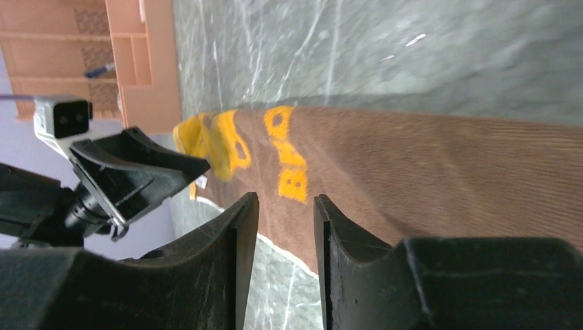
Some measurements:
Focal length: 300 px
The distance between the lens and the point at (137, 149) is 13.8 inches.
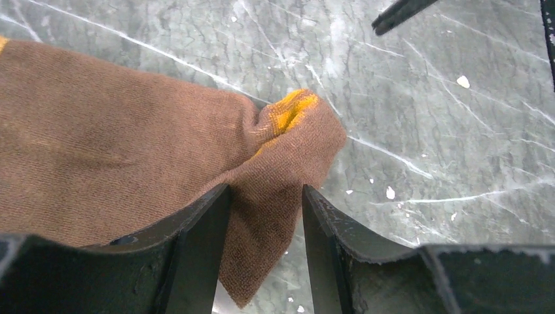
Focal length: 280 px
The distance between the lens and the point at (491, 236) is 7.6 inches.
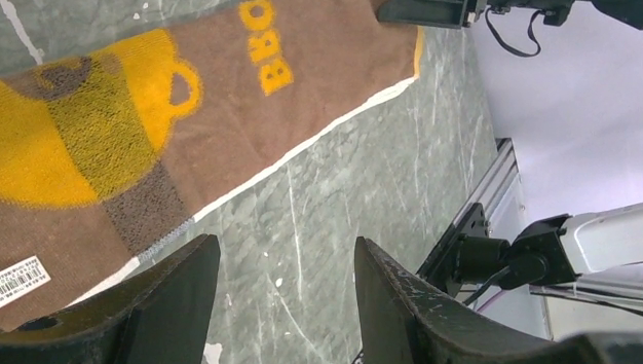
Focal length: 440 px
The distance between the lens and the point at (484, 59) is 29.3 inches.
